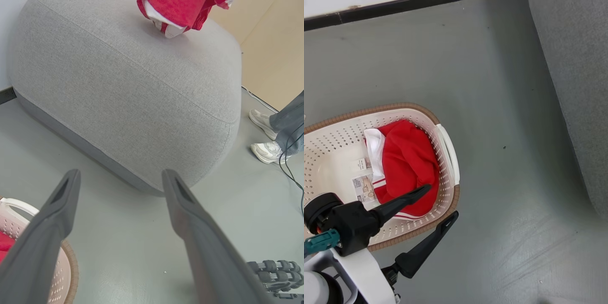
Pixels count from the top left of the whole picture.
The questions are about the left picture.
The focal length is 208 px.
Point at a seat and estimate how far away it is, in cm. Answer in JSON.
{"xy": [126, 84], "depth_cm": 40.0}
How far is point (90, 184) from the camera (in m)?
0.56
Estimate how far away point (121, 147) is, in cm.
47.3
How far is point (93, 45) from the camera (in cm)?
39.7
